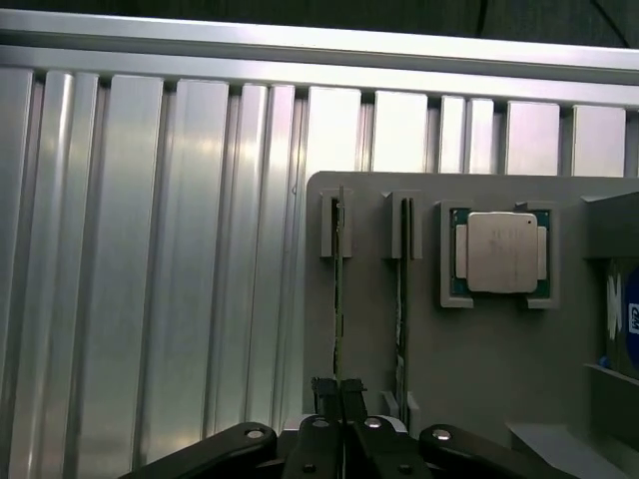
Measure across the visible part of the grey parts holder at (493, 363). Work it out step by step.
Real size: about 17.1 cm
Opposite edges: (305, 305), (604, 312)
Size in the image = sqrt((604 - 305)^2 + (312 - 305)^2) = 299 px
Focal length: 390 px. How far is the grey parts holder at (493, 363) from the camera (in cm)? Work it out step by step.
Distance from the camera = focal length * real size / size in the image = 390 * 17.1 / 299 = 22.3 cm
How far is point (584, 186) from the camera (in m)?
0.23
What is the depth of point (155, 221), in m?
0.23
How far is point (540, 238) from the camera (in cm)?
21.1
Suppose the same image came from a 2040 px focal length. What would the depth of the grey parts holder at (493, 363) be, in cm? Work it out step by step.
Distance from the camera = focal length * real size / size in the image = 2040 * 17.1 / 299 = 116.7 cm
